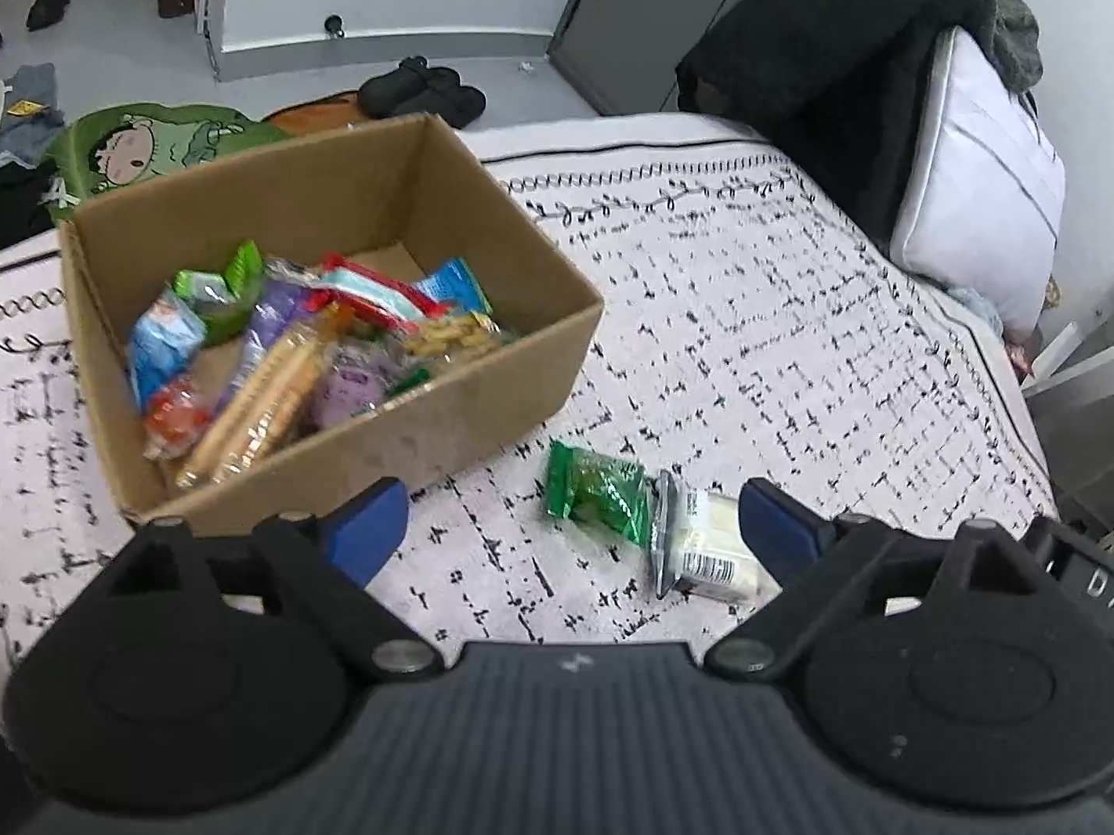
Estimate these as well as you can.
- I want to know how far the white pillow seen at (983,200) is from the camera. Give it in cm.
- 50.9 cm
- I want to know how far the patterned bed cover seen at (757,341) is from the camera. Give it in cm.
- 40.3 cm
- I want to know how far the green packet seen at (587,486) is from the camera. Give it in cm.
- 27.1 cm
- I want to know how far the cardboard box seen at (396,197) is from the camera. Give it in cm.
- 31.9 cm
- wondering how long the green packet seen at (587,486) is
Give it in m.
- 0.052 m
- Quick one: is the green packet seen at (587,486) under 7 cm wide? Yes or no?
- Yes
